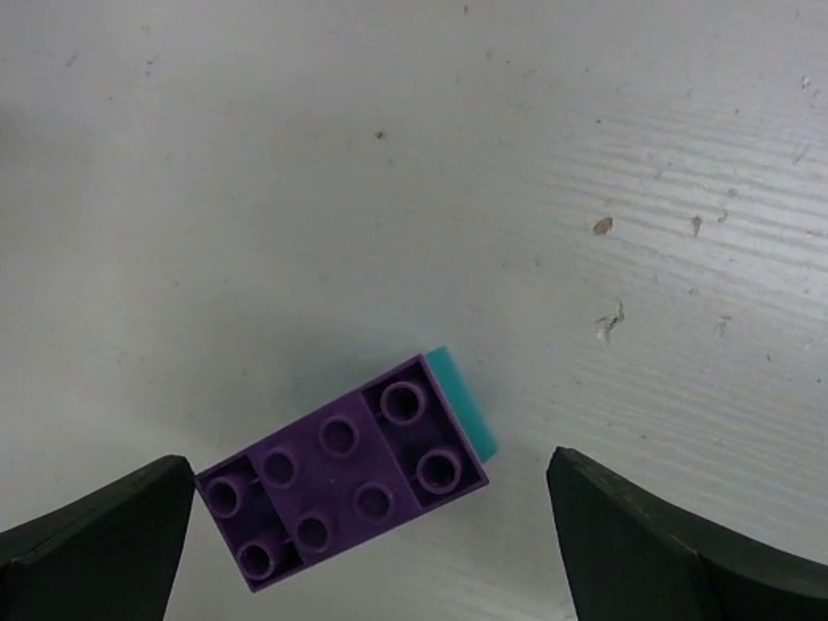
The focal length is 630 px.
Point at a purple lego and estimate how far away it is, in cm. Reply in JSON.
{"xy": [382, 455], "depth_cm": 13.6}
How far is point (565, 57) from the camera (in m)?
0.173
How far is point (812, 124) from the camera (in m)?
0.161
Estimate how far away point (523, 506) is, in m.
0.189
